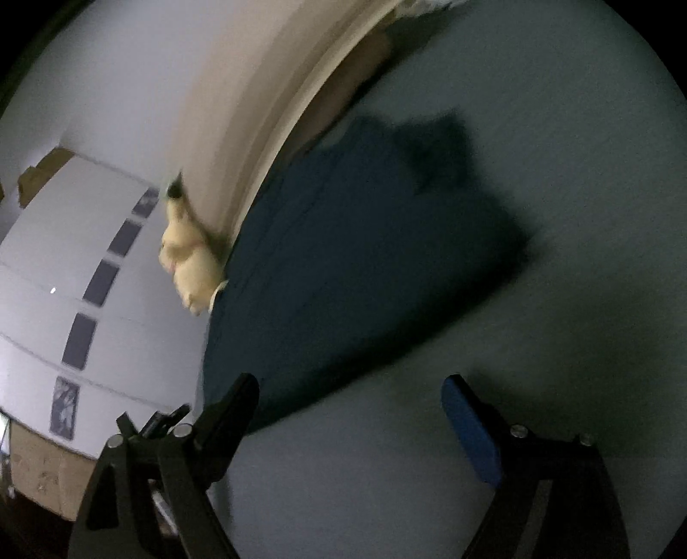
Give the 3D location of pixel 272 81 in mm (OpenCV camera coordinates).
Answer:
(-166, -460, 404)

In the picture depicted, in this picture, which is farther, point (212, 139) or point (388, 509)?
point (212, 139)

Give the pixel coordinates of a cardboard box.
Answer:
(38, 477)

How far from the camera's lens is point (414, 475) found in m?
0.100

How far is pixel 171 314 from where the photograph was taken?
51.52 inches

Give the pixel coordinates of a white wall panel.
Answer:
[64, 257]

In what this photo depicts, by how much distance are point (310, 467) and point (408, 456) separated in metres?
0.079

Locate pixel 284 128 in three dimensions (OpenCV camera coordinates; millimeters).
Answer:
(-147, -382, 499)

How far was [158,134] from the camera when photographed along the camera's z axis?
118.9 cm

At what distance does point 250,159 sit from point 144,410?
1.297 m

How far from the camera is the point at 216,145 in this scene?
0.543 m

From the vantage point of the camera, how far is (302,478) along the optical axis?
0.500 ft

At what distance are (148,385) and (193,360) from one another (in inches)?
12.43

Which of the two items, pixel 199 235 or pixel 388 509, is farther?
pixel 199 235

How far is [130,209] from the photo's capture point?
4.196 feet

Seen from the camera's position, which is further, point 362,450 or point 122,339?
point 122,339

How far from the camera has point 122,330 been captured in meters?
1.045

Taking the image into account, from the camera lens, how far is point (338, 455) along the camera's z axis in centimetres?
13.8

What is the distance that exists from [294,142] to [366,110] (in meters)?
0.203
